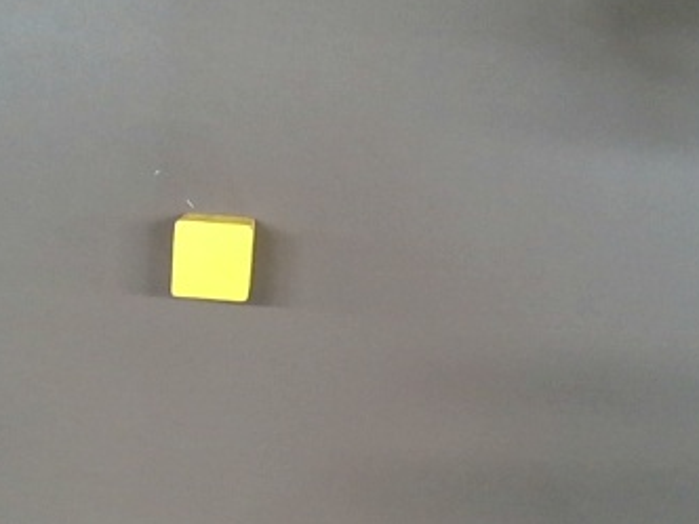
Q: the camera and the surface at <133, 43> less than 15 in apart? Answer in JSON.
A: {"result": false}
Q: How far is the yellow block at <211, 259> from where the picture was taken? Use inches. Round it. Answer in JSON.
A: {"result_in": 20}
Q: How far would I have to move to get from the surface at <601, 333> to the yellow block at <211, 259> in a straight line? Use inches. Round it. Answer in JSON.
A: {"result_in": 11}
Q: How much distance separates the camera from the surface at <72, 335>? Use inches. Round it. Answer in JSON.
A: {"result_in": 22}
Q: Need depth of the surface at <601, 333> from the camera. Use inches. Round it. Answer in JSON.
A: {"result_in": 23}
